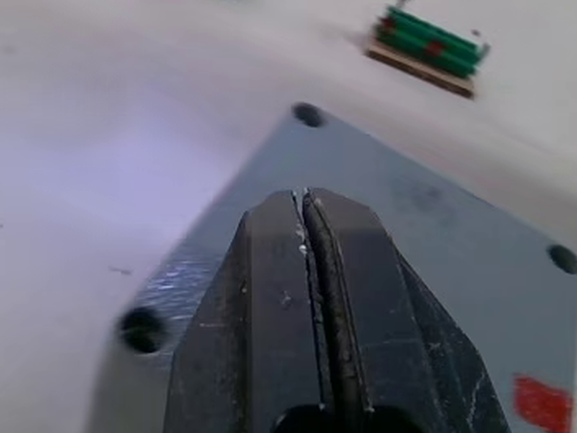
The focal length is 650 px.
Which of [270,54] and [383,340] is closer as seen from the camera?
[383,340]

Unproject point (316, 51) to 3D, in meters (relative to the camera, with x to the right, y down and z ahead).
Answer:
(0.011, -0.069, 0.264)

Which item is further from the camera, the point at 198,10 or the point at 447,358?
the point at 198,10

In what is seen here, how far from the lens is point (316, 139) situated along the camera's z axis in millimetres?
147

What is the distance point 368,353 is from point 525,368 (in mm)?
71

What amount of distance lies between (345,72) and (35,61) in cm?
12.2

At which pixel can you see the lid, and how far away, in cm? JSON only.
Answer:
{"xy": [435, 242], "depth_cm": 13.7}

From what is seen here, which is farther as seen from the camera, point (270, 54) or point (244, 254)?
point (270, 54)

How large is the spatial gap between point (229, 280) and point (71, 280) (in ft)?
0.304

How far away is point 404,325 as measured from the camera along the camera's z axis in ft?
0.221

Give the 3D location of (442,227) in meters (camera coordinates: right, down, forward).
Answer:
(0.032, 0.002, 0.140)

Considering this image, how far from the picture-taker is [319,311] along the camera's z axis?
70 mm

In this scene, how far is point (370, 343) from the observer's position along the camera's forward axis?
0.212 feet

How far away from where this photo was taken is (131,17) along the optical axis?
0.235 meters

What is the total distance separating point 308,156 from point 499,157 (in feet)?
0.463

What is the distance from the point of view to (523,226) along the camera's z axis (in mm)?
147

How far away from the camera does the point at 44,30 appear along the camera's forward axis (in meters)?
0.212

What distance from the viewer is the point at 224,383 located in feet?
0.209
